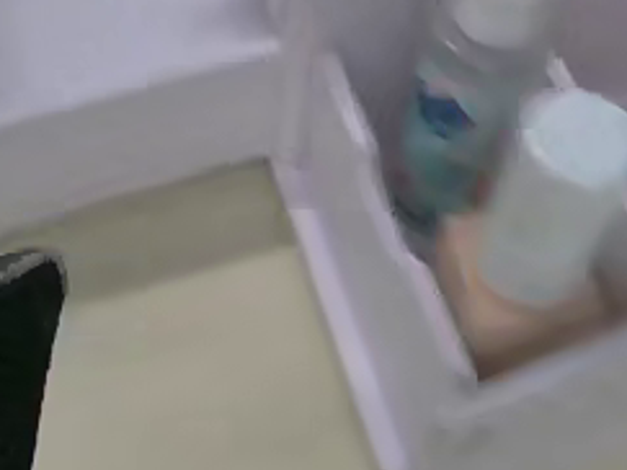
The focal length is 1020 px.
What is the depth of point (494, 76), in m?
0.23
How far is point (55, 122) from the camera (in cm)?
26.0
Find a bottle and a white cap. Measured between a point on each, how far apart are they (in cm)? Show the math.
Bottle: at (481, 68), depth: about 23.0 cm
White cap: at (579, 158), depth: about 18.6 cm
Difference across the image: about 2.5 cm
Depth difference = 23.0 - 18.6 = 4.4 cm
Distance = sqrt(difference across the image^2 + depth difference^2) = sqrt(2.5^2 + 4.4^2) = 5.1 cm
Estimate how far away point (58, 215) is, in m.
0.29
